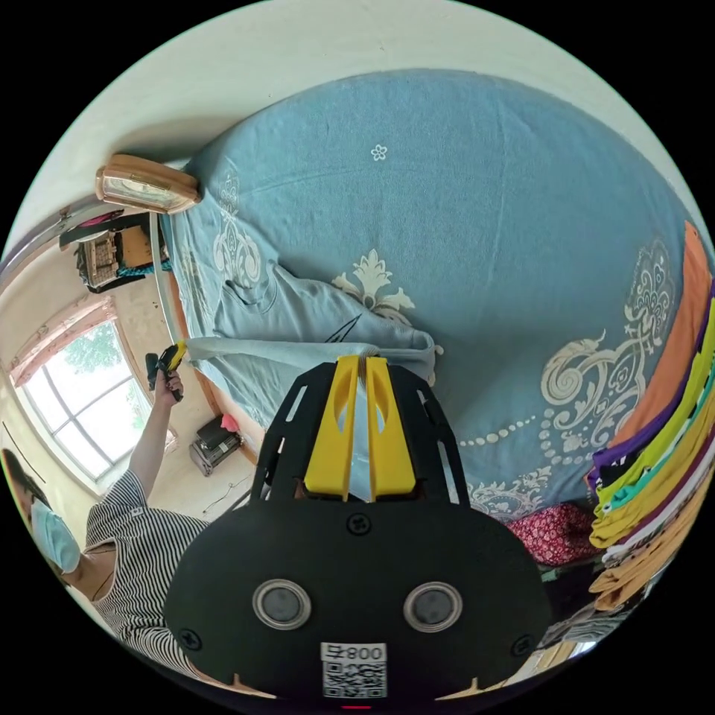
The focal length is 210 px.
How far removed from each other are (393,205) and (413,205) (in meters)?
0.032

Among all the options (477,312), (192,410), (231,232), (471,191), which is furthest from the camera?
(192,410)

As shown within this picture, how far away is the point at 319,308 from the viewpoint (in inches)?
16.30

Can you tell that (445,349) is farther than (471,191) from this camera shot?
Yes

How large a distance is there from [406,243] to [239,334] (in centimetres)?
63.5

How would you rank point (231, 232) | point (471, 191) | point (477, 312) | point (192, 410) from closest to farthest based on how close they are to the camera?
point (471, 191) < point (477, 312) < point (231, 232) < point (192, 410)

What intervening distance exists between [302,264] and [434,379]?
1.153ft

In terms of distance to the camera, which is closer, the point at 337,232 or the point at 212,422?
the point at 337,232

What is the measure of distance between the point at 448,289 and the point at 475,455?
35.1 cm

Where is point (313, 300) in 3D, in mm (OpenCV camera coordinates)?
(-97, -131, 413)

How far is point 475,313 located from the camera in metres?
0.280

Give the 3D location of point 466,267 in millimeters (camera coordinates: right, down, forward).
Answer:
(151, -137, 256)

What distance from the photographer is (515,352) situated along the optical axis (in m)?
0.271

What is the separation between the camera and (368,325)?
1.210 feet

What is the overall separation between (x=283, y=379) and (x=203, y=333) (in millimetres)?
711

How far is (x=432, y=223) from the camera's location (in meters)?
0.249

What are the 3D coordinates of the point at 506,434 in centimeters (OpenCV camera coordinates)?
(28.6, 13.7, 33.4)

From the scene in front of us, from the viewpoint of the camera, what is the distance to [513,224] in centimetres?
19.1

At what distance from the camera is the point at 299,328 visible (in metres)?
0.477

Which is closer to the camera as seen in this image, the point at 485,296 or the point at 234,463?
the point at 485,296

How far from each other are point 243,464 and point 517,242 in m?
5.922

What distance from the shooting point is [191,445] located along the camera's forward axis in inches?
156.69

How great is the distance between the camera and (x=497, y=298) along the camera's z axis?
0.828ft
